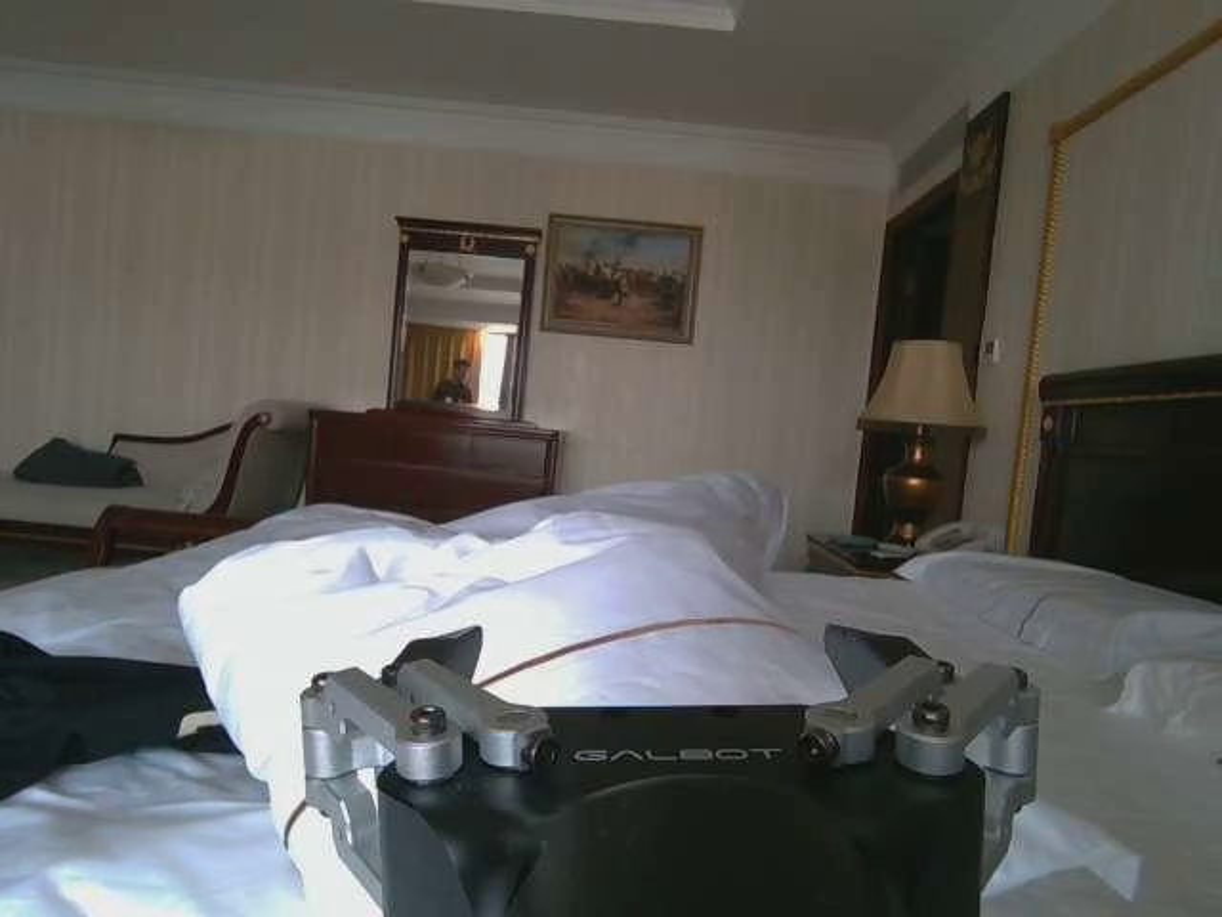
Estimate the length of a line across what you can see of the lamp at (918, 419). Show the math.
Physical span ≈ 53.8 cm
Endpoints: (899, 343), (939, 499)
Apparent span = √((939 - 899)² + (499 - 343)²) = 161 px
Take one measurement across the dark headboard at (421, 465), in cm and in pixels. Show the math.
Physical span ≈ 108.6 cm
Endpoints: (310, 456), (554, 476)
Apparent span = √((554 - 310)² + (476 - 456)²) = 245 px
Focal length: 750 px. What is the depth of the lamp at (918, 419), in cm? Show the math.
Depth = focal length · physical span / apparent span = 750 · 53.8 / 161 = 250.6 cm
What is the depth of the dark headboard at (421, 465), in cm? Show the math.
Depth = focal length · physical span / apparent span = 750 · 108.6 / 245 = 332.4 cm
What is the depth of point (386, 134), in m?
3.678
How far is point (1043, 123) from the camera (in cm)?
234.9
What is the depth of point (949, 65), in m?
2.900
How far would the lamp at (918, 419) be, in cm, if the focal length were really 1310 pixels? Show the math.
Depth = focal length · physical span / apparent span = 1310 · 53.8 / 161 = 437.8 cm
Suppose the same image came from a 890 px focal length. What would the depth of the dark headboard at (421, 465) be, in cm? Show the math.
Depth = focal length · physical span / apparent span = 890 · 108.6 / 245 = 394.5 cm
